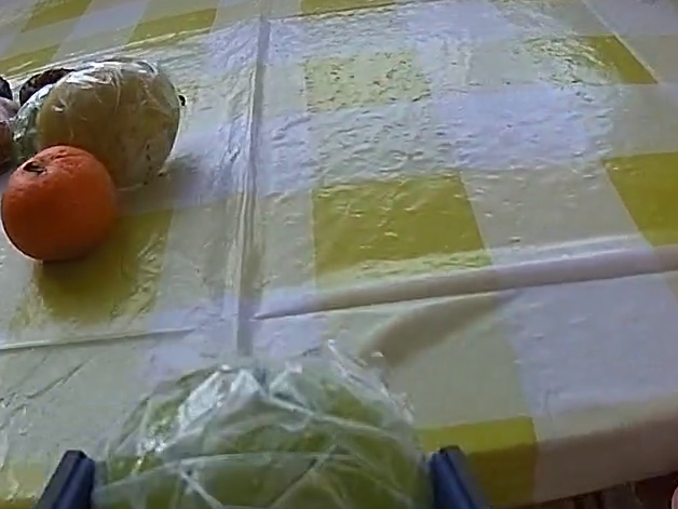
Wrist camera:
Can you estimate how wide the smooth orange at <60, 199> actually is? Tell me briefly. 0.044 meters wide.
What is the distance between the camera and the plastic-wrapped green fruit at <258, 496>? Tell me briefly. Somewhere near 0.089 meters.
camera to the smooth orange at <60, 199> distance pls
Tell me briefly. About 0.228 meters from the camera.
